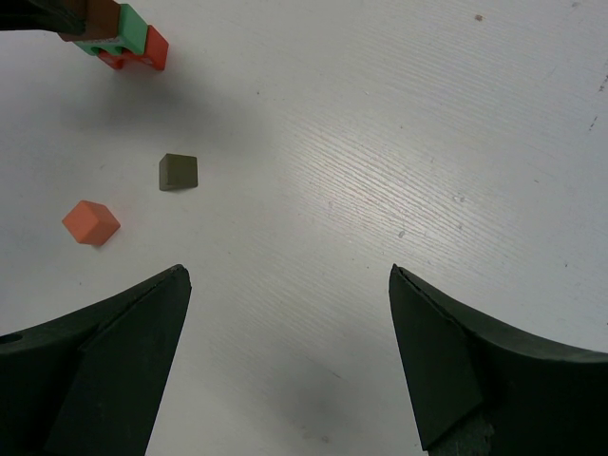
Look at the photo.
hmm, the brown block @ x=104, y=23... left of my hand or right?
Left
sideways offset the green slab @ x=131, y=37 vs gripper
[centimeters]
Left by 14.6 centimeters
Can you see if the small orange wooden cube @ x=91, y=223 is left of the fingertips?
Yes
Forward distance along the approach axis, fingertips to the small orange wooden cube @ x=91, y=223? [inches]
5.3 inches
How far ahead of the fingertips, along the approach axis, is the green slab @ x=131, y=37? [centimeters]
25.4 centimeters
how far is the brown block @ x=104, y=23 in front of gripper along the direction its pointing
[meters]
0.243 meters
